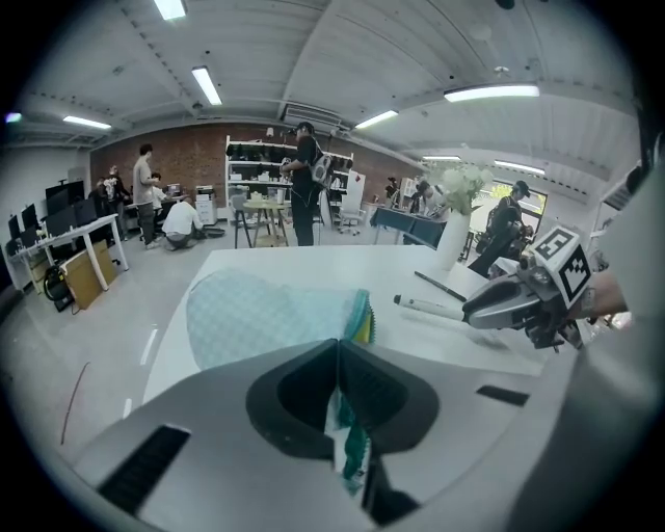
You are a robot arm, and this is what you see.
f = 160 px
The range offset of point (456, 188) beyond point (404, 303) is 9 centimeters.
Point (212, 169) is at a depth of 286 centimeters.
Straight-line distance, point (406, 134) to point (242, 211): 456 centimeters.
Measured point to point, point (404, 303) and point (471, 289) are 28 centimeters apart.
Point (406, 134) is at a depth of 336 centimeters.
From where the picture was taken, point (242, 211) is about 173 centimeters away.
